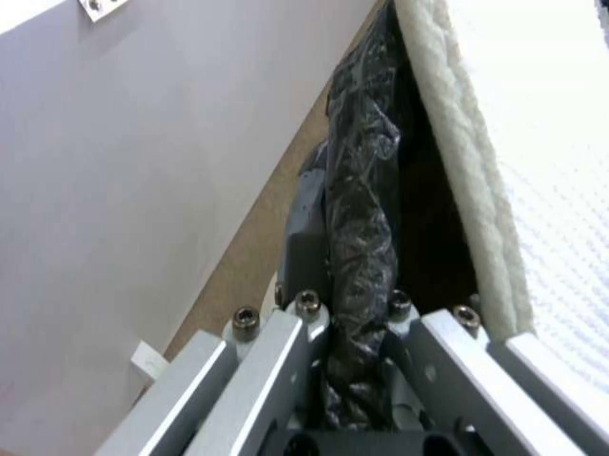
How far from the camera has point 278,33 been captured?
501 mm

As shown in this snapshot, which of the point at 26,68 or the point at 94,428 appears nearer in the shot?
the point at 26,68

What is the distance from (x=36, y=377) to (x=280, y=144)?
51.3 centimetres

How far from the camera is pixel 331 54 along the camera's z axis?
2.769 feet

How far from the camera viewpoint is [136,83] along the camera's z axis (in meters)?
0.268

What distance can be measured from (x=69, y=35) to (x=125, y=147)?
8.8 cm

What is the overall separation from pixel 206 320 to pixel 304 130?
432mm

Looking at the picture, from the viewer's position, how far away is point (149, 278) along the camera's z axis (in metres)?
0.389

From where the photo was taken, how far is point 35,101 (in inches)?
7.80

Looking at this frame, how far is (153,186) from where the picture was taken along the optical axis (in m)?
0.336

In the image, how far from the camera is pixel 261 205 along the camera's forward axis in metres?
0.668

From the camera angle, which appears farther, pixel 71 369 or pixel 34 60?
pixel 71 369

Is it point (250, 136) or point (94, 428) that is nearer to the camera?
point (94, 428)

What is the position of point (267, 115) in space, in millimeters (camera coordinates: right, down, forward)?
(-66, -155, 571)

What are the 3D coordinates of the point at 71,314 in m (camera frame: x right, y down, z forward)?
(-0.216, 0.060, 0.287)

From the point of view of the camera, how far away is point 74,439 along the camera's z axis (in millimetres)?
351

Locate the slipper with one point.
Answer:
(526, 158)

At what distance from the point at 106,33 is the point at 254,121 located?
1.003ft
